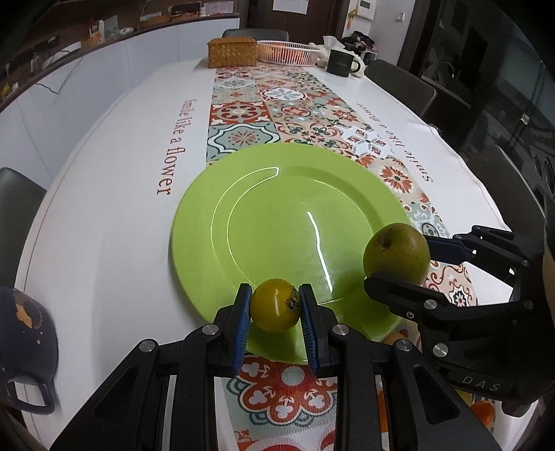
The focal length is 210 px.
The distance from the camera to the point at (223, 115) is 0.302 meters.
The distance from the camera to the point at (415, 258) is 0.106 meters.
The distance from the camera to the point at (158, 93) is 0.375 meters.
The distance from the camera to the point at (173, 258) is 0.141 meters.
